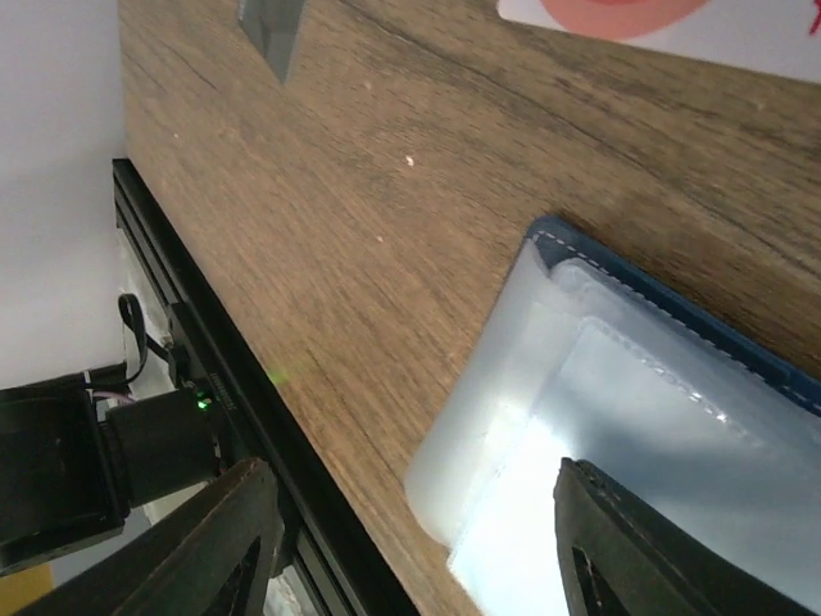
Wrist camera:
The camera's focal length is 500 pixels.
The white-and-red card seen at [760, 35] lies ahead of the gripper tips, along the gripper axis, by 2 cm.
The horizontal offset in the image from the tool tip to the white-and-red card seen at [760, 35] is 5 cm right.
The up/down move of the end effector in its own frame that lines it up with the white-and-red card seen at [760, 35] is 8 cm up.
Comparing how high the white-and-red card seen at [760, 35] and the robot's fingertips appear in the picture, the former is higher.
